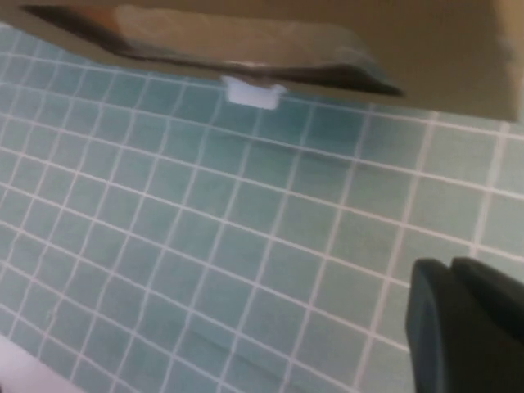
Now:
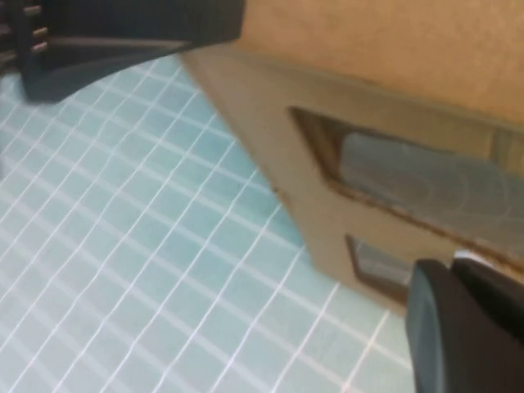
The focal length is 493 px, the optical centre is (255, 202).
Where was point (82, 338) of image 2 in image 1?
[58, 118]
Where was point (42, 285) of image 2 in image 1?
[13, 95]
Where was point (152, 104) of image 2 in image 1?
out of view
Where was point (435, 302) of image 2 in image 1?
on the gripper
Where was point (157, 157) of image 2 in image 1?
out of view
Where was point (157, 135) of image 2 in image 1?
out of view
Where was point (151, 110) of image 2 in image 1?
out of view
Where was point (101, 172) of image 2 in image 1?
out of view
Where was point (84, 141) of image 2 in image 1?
out of view
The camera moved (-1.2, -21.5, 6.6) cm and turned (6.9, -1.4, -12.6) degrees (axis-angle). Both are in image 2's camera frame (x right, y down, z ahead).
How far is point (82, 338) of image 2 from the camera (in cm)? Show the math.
In image 1: (58, 118)
Lens distortion: small
Without the rotation = (58, 118) rotated by (-6.9, 1.4, 12.6) degrees = (91, 140)
Parallax in y = 140 − 338 = -198 px
Pixels from centre = 140 − 202 = -62 px
Depth = (focal length × move down − pixels from centre × move ahead) / parallax = (493 × (-21.5) − (-62) × 6.6) / (-198) = (-10599.5 − (-409.2)) / (-198) = -10190.3 / (-198) = 51.5 cm
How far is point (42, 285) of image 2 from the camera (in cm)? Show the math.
In image 1: (13, 95)
Lens distortion: small
Without the rotation = (13, 95) rotated by (-6.9, 1.4, 12.6) degrees = (55, 109)
Parallax in y = 109 − 285 = -176 px
Pixels from centre = 109 − 202 = -93 px
Depth = (focal length × move down − pixels from centre × move ahead) / parallax = (493 × (-21.5) − (-93) × 6.6) / (-176) = (-10599.5 − (-613.8)) / (-176) = -9985.7 / (-176) = 56.7 cm
